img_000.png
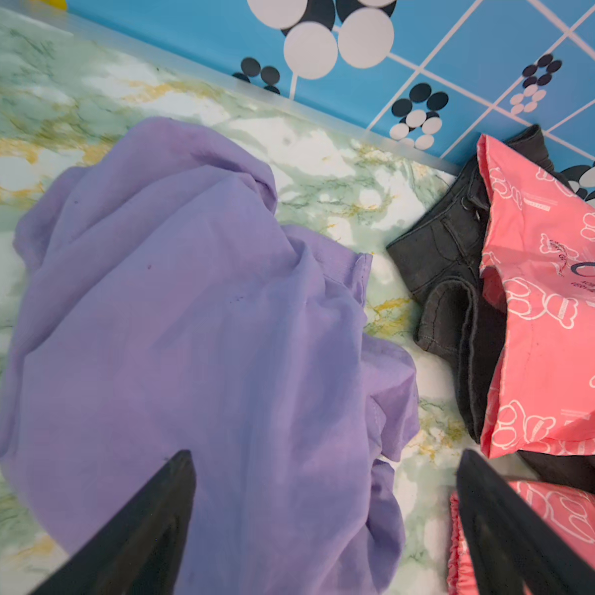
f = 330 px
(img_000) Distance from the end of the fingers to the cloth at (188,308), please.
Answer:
~13.7 centimetres
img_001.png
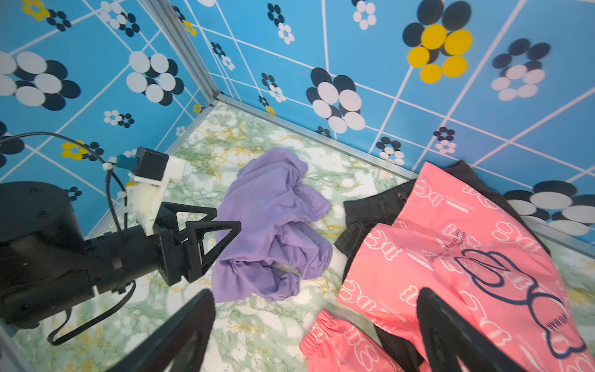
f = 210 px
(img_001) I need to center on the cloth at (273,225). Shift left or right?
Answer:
left
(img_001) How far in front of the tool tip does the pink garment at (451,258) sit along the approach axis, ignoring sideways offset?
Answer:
~19.8 centimetres
